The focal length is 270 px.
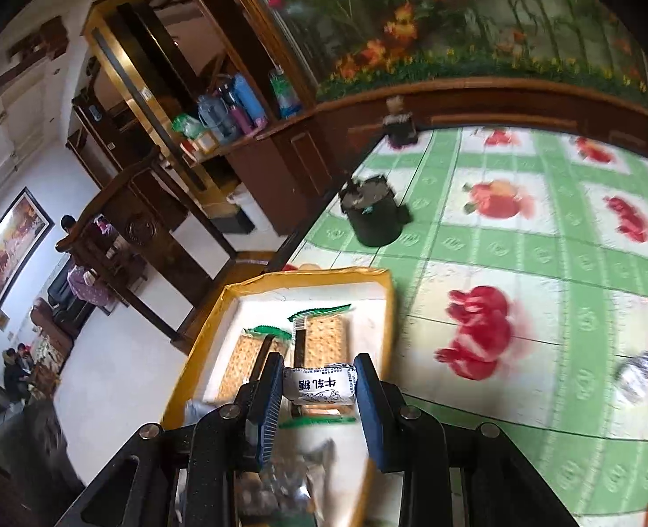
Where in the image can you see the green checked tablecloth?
(540, 404)

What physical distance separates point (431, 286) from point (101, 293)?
11.125ft

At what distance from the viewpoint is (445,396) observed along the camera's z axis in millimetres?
168

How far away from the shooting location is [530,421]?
0.404 ft

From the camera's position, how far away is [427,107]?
95.9 centimetres

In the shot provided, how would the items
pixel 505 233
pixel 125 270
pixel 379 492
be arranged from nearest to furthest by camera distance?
pixel 379 492 < pixel 505 233 < pixel 125 270

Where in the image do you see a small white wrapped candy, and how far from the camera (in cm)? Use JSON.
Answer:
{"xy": [320, 384], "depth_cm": 11.4}

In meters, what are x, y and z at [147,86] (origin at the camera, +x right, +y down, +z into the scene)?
(-1.216, -1.299, 1.297)

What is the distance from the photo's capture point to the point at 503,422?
134 millimetres

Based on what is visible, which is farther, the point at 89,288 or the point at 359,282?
the point at 89,288

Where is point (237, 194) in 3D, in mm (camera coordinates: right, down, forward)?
(-633, -521, 1889)

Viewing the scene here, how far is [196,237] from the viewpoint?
2696mm

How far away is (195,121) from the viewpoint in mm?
1529

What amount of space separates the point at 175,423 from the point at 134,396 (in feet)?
6.179

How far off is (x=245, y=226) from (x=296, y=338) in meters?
2.036

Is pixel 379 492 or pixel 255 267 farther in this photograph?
pixel 255 267

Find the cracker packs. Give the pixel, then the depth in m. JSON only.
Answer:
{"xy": [324, 338], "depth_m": 0.220}

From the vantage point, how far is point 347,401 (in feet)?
0.364

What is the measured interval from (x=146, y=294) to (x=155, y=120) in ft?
5.740

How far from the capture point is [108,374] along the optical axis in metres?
1.734

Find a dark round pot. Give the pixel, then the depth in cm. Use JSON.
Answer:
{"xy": [373, 214], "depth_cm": 27.8}
